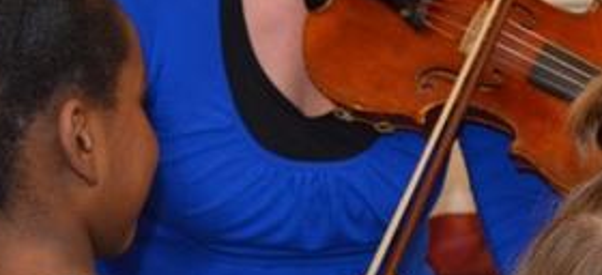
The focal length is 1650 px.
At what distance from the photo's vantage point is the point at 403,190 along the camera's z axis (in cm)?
173

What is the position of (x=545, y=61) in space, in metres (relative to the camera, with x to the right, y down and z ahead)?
(0.27, -0.08, 1.80)

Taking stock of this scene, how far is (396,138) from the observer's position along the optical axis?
1757mm

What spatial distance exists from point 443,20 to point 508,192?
20 cm

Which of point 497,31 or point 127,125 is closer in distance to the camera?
point 127,125

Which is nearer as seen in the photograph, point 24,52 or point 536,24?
point 24,52

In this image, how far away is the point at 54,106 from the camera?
125 centimetres

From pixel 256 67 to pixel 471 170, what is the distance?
299 millimetres

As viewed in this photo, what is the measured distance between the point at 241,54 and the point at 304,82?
8cm

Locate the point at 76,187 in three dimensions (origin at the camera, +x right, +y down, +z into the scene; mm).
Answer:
(-172, 39, 1266)

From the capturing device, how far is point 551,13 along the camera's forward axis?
1.87m

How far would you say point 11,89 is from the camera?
1.23 m

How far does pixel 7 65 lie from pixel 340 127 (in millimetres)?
578

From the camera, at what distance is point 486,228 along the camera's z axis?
1.85 metres

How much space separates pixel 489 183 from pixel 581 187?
0.49 meters

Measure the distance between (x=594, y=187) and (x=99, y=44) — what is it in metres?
0.41

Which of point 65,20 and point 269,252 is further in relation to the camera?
point 269,252

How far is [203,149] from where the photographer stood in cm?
167

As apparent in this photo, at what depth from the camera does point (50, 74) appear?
1240 millimetres

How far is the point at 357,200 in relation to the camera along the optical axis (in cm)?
170

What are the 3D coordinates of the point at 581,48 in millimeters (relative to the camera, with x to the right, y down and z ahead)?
(314, -100, 1843)
